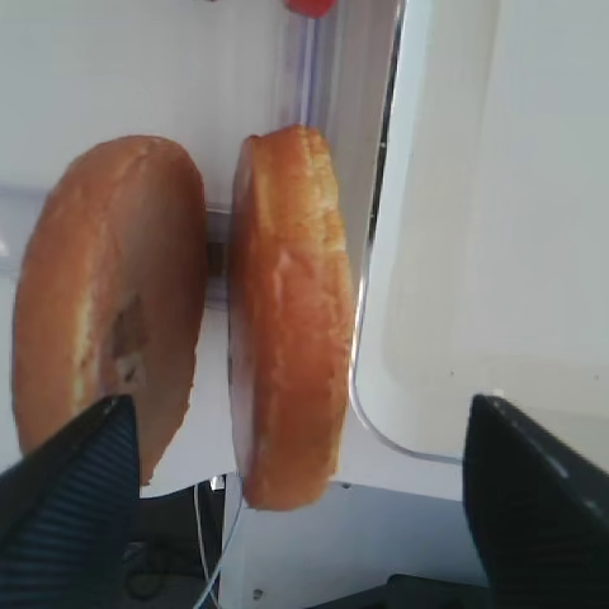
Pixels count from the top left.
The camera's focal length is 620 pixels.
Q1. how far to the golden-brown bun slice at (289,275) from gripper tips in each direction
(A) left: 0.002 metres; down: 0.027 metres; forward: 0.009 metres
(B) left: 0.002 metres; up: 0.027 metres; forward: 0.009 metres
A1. (B)

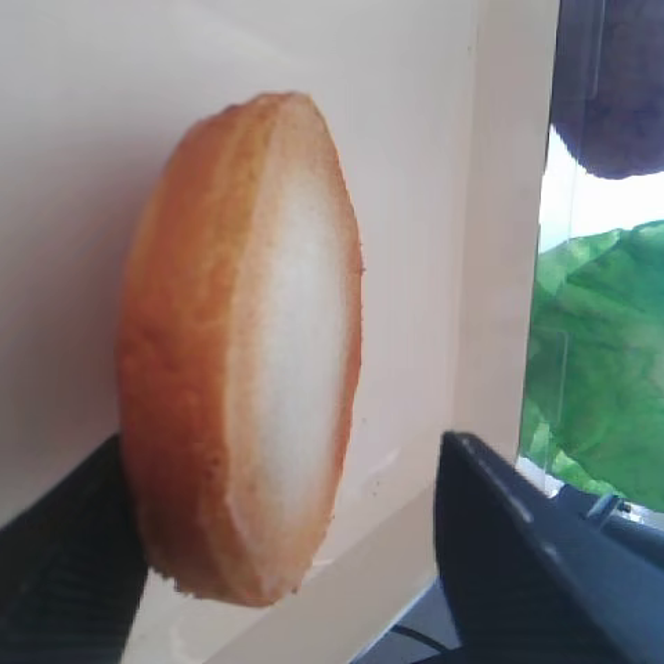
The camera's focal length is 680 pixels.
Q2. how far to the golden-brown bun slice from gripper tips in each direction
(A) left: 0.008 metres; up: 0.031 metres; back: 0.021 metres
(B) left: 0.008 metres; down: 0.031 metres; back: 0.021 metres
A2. (A)

